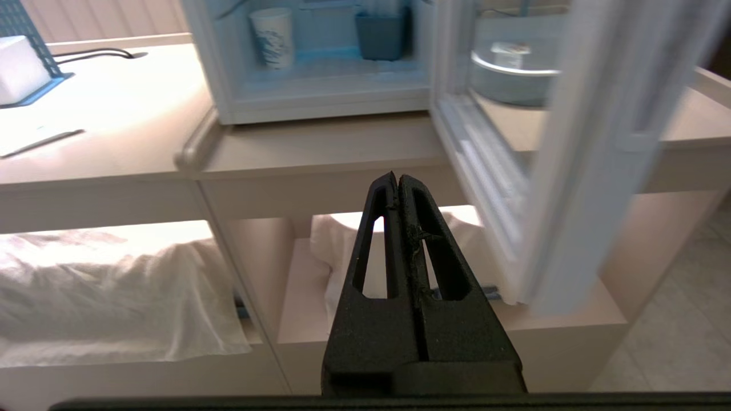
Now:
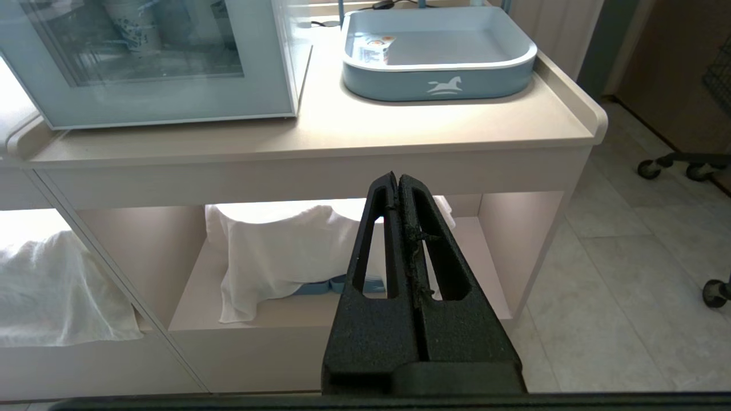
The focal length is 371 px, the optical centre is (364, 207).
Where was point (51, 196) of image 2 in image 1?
[206, 207]
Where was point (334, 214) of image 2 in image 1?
[455, 220]
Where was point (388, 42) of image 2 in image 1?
[526, 49]
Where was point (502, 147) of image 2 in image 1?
[675, 146]
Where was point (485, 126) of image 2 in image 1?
hidden
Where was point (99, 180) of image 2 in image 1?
[263, 189]
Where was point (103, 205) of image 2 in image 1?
[256, 215]
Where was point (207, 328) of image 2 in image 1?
[316, 340]
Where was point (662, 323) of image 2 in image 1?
out of view
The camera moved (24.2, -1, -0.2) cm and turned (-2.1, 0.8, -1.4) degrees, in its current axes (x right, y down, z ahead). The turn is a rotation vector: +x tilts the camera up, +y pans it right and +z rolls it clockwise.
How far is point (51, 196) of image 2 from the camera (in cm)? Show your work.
Same point in image 1: (206, 207)
Lens distortion: small
With the camera's turn undone = (206, 207) rotated by (2.1, -0.8, 1.4) degrees = (200, 189)
Disparity in x = 200 - 51 = 149 px
Pixels from centre = 200 - 364 = -164 px
Depth = (focal length * move right - pixels from centre * move ahead) / disparity = (371 * 24.2 - (-164) * (-0.2)) / 149 = (8978.2 - 32.8) / 149 = 8945.4 / 149 = 60.0 cm
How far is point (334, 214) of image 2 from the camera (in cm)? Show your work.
Same point in image 1: (455, 220)
Lens distortion: small
With the camera's turn undone = (455, 220) rotated by (2.1, -0.8, 1.4) degrees = (449, 209)
Disparity in x = 449 - 334 = 115 px
Pixels from centre = 449 - 364 = 85 px
Depth = (focal length * move right - pixels from centre * move ahead) / disparity = (371 * 24.2 - 85 * (-0.2)) / 115 = (8978.2 - (-17)) / 115 = 8995.2 / 115 = 78.2 cm
